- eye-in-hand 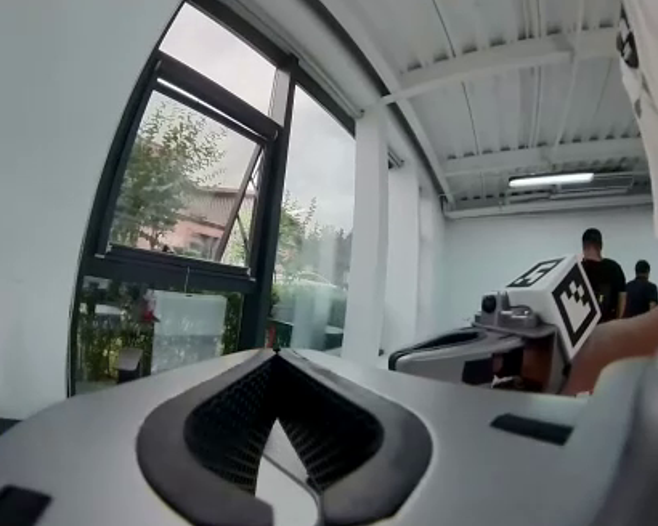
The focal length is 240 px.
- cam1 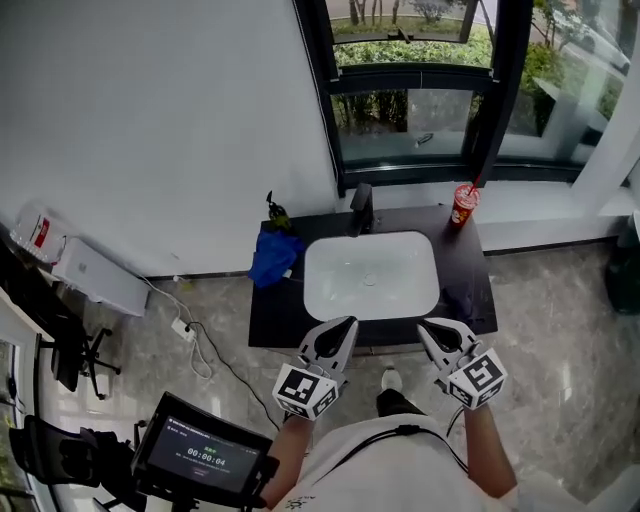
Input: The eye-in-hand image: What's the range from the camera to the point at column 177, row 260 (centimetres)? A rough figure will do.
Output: 79
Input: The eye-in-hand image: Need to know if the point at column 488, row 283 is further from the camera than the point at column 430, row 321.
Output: Yes.
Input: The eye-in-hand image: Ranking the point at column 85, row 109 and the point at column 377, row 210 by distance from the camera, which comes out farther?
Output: point at column 377, row 210
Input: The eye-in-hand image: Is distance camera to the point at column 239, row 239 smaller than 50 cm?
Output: No.
